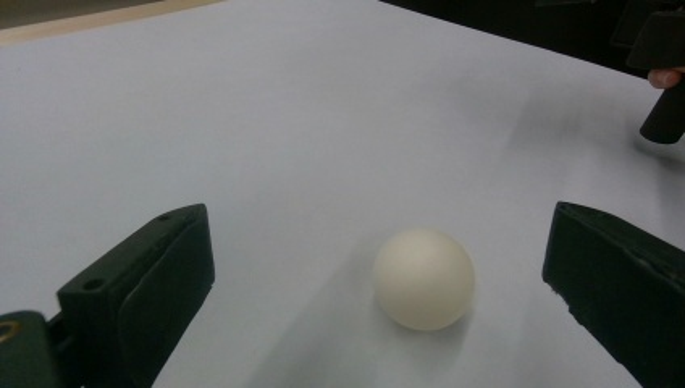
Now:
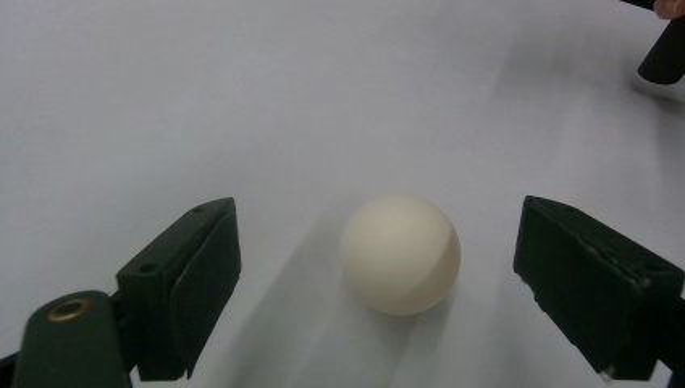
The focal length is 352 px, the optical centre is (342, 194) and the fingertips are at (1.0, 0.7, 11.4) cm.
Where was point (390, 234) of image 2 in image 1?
[416, 257]
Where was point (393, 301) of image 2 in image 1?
[419, 315]
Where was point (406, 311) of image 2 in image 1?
[429, 324]
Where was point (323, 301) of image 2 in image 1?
[356, 318]
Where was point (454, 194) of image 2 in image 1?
[473, 233]
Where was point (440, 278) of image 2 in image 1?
[459, 295]
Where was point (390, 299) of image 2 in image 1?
[416, 313]
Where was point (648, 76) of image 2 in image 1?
[650, 136]
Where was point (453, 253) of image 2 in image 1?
[470, 277]
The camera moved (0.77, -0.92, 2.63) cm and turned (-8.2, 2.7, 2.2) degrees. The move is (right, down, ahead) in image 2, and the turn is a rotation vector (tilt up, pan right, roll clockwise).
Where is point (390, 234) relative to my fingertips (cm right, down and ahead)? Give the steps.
Same point in image 1: (416, 257)
Lens distortion: small
Without the rotation = (416, 257) rotated by (8.2, -2.7, -2.2) degrees = (399, 203)
Disparity in y = 203 - 234 = -31 px
Pixels from centre = 203 - 194 = 9 px
Depth = (focal length × move down - pixels from centre × move ahead) / disparity = (352 × (-0.92) - 9 × 2.63) / (-31) = (-323.84 - 23.67) / (-31) = -347.51 / (-31) = 11.2 cm
Right of the camera = (x - centre x) × depth / focal length = (390 - 342) × 11.2 / 352 = 1.5 cm
Down from the camera = (y - centre y) × depth / focal length = (234 - 194) × 11.2 / 352 = 1.3 cm
Offset = (right, down, depth) - fingertips = (1.5, 1.3, 11.2) - (1.0, 0.7, 11.4) = (0.5, 0.6, -0.2) cm
Between the fingers? yes
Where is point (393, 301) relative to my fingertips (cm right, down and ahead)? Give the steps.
Same point in image 1: (419, 315)
Lens distortion: small
Without the rotation = (419, 315) rotated by (8.2, -2.7, -2.2) degrees = (403, 258)
Disparity in y = 258 - 301 = -43 px
Pixels from centre = 258 - 194 = 64 px
Depth = (focal length × move down - pixels from centre × move ahead) / disparity = (352 × (-0.92) - 64 × 2.63) / (-43) = (-323.84 - 168.32) / (-43) = -492.16 / (-43) = 11.4 cm
Right of the camera = (x - centre x) × depth / focal length = (393 - 342) × 11.4 / 352 = 1.7 cm
Down from the camera = (y - centre y) × depth / focal length = (301 - 194) × 11.4 / 352 = 3.5 cm
Offset = (right, down, depth) - fingertips = (1.7, 3.5, 11.4) - (1.0, 0.7, 11.4) = (0.7, 2.8, 0.0) cm
Between the fingers? no
